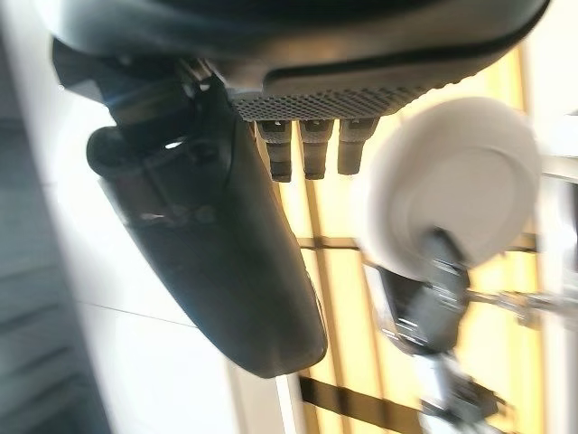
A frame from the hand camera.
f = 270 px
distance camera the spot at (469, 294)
253 millimeters or so.

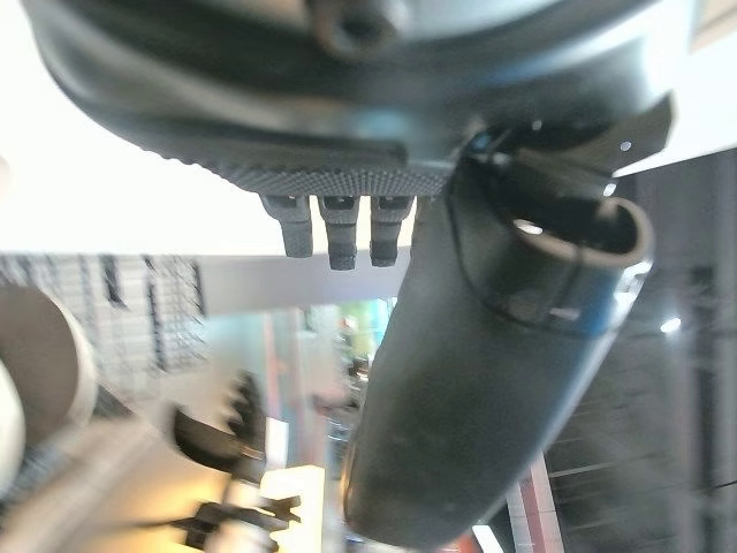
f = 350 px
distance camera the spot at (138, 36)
41 millimeters or so.

